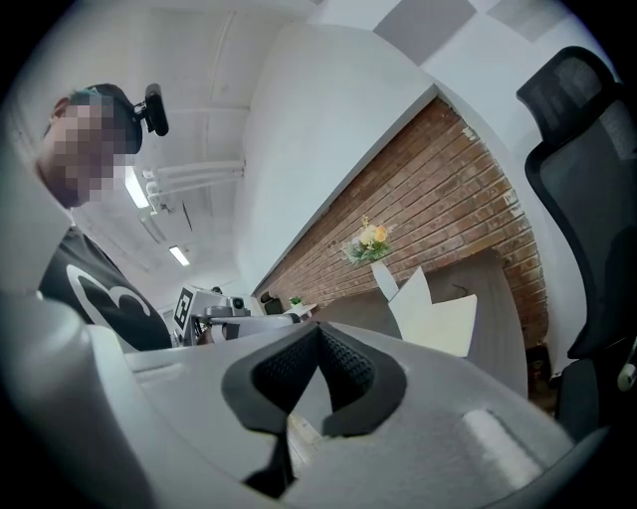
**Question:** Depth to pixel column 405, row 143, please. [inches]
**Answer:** 22.9 in

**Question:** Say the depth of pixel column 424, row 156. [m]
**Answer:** 0.546 m

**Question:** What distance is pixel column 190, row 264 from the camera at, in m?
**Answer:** 3.721 m

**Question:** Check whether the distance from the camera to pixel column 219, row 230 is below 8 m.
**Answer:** yep

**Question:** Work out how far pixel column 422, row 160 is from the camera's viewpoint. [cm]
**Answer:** 56.1 cm

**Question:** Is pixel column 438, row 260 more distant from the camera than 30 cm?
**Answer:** yep

